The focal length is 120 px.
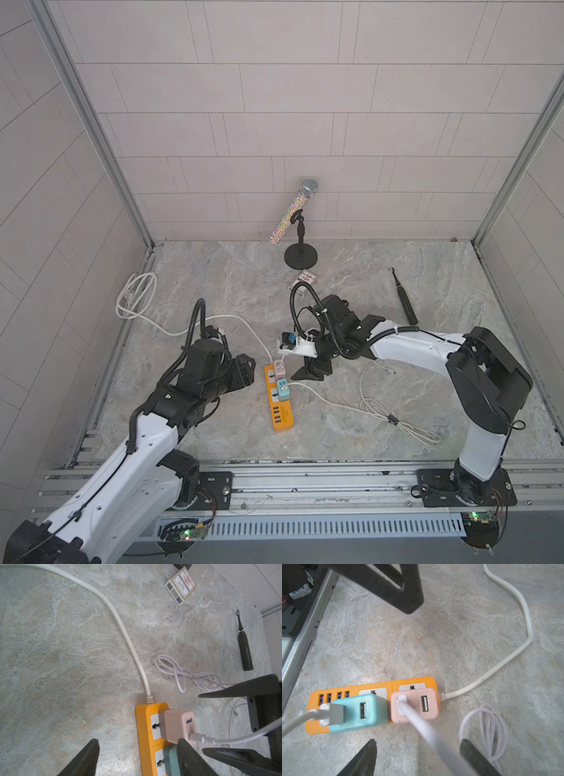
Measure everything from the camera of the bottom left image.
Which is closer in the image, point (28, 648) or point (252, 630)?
point (28, 648)

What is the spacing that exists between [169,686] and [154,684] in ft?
0.116

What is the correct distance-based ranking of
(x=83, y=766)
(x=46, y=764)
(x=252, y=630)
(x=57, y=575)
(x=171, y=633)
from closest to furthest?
1. (x=83, y=766)
2. (x=46, y=764)
3. (x=57, y=575)
4. (x=171, y=633)
5. (x=252, y=630)

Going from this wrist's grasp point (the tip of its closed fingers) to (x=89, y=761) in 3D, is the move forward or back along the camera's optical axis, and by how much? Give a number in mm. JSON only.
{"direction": "back", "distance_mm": 20}

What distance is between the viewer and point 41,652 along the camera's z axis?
0.148m

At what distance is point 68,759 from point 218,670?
381 millimetres

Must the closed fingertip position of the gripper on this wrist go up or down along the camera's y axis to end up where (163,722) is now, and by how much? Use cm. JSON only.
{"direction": "down", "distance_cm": 1.9}

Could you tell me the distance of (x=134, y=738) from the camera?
0.184 m

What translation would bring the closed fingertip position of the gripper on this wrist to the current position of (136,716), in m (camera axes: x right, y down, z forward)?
(-0.006, 0.017, 0.095)

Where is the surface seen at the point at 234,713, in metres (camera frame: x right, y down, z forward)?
(0.265, 0.118, 0.336)

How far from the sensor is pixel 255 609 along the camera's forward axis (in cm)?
59.4

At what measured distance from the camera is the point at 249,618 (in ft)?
1.756

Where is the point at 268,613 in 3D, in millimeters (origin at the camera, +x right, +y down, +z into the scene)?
(655, -272, 634)

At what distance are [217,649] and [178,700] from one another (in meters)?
0.217

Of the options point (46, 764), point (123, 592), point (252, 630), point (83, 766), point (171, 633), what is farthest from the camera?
point (252, 630)

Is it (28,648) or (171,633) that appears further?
(171,633)

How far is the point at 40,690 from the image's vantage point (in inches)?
5.51

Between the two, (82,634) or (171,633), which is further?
(171,633)

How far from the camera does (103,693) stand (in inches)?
6.87

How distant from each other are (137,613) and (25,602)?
0.163 metres

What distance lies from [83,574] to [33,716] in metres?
0.207

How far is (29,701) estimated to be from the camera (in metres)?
0.133

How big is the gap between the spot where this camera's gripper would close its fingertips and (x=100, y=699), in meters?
0.098

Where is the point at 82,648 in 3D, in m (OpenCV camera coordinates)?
(-0.086, -0.029, 0.172)

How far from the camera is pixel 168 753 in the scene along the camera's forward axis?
168 millimetres

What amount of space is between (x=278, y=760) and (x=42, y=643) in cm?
30.5

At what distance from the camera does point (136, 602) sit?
0.783 ft
